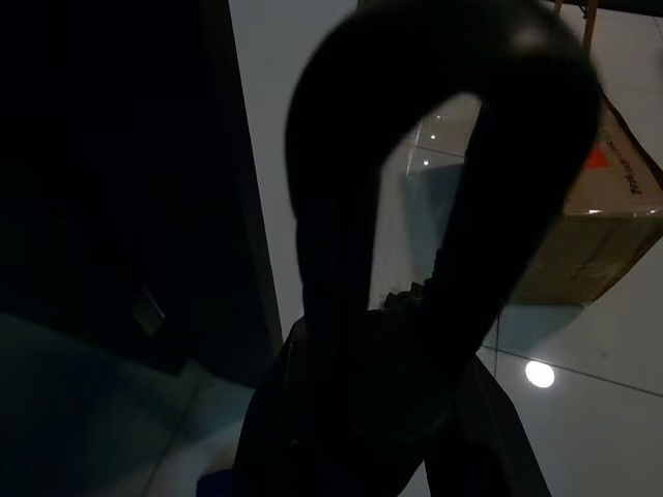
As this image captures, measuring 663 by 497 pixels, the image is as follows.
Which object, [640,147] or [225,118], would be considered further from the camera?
[640,147]

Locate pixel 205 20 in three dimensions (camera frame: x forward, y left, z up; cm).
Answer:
(22.0, 6.8, 12.0)

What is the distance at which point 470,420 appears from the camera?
0.215ft

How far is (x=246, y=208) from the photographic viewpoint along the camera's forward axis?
33.6cm

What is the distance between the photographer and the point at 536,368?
765 mm

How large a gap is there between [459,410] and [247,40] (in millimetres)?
293

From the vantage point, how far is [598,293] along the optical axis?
78.8cm

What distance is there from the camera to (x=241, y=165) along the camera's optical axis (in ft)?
1.004

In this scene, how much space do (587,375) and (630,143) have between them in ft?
1.354

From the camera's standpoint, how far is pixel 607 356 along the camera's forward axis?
2.562ft

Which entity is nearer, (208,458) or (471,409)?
(471,409)

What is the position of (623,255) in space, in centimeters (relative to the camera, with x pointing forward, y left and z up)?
(67.8, -47.3, -1.5)

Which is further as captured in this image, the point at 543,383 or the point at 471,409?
the point at 543,383

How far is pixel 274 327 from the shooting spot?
1.733 feet

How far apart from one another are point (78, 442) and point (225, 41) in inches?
29.70

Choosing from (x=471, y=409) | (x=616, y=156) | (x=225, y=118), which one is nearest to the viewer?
(x=471, y=409)

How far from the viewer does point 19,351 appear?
792 mm

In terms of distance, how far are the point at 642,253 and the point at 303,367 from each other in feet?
2.562

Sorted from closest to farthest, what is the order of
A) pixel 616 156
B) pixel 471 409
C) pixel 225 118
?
1. pixel 471 409
2. pixel 225 118
3. pixel 616 156

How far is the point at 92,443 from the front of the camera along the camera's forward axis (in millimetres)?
707

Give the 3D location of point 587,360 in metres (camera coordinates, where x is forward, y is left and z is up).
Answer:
(0.776, -0.475, -0.215)

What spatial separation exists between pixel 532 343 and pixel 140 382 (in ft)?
2.400

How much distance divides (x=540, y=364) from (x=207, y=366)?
0.599 meters
